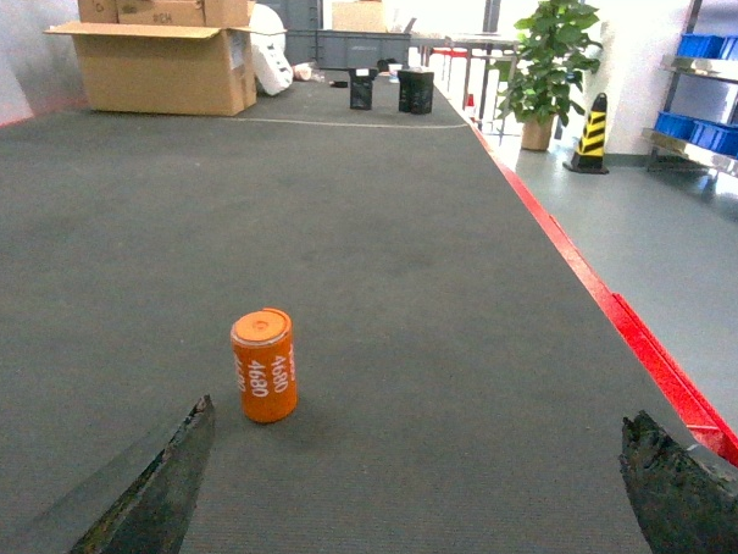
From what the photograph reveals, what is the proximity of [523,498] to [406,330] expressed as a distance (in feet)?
0.66

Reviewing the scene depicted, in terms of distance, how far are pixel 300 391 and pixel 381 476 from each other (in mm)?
108

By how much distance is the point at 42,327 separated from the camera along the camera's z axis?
0.49 metres

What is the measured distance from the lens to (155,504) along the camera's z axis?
76 mm

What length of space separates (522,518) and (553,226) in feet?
1.71

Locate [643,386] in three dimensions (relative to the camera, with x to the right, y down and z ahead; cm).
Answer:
(23.7, 9.5, 41.6)

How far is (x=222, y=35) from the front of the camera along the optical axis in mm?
1208

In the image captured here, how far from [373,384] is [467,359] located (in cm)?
9.3

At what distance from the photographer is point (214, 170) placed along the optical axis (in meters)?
0.89

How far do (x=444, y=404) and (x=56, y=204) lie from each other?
2.261ft

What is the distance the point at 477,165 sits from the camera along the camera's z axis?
3.082 ft

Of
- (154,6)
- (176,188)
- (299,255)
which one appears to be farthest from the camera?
(154,6)

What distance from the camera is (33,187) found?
32.57 inches

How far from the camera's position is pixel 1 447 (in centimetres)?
35.6

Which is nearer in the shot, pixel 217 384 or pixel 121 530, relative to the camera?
pixel 121 530

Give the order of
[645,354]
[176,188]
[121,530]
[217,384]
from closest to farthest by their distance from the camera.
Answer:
[121,530] → [217,384] → [645,354] → [176,188]

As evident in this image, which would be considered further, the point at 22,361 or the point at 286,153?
the point at 286,153

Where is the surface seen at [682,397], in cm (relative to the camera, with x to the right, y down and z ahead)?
(27.1, 10.4, 41.7)

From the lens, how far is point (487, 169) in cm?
92.6

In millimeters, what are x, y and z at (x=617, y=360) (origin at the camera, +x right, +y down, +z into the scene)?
(229, 77, 446)

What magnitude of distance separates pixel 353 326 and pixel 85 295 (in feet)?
0.98

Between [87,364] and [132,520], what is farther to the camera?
[87,364]

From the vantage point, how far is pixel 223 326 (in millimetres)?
490
